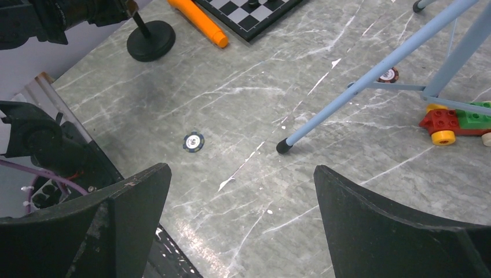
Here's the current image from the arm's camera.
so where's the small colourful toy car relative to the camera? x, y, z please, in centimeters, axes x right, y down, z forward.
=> (28.3, -2.1, 35.6)
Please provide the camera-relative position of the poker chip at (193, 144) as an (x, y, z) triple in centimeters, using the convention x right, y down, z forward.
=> (-10.1, 1.2, 45.1)
